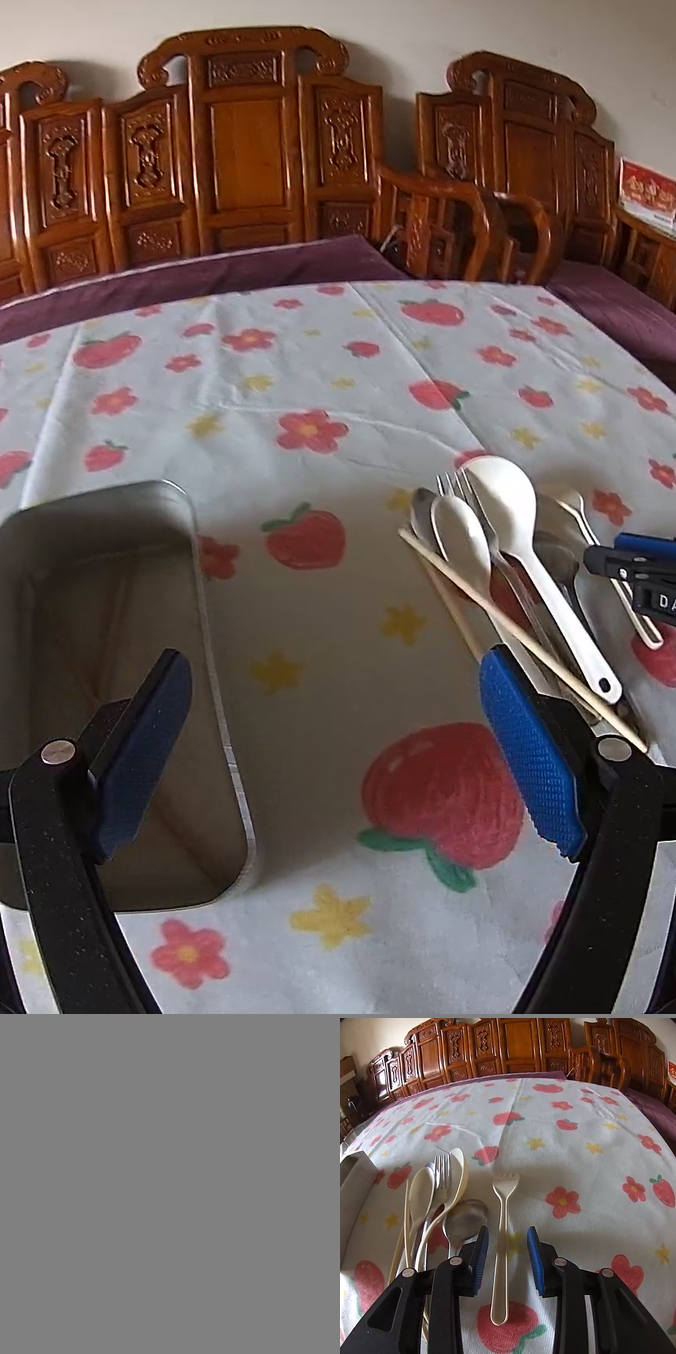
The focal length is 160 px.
> What depth would a depth sensor at the camera report for the cream plastic fork seen at 503,1240? I need it in m. No need to be exact.
0.13 metres.
> How much greater is the camera distance to the tablecloth seen at 573,1142 than to the metal fork seen at 443,1176? I need it in m. No need to be exact.
0.04 metres.
> What depth does the camera see the smaller cream spoon seen at 421,1194 at? I need it in m. No need to be exact.
0.16 metres.
> The metal fork seen at 443,1176 and the smaller cream spoon seen at 421,1194: distance? I need it in m. No need to be exact.
0.03 metres.
> How far does the metal spoon seen at 466,1218 lie from the point of view of this shot? I need it in m. No need to be exact.
0.14 metres.
> Calculate the distance from the spot at pixel 573,1193 to the cream plastic fork seen at 503,1240. I need it in m. No need to be exact.
0.08 metres.
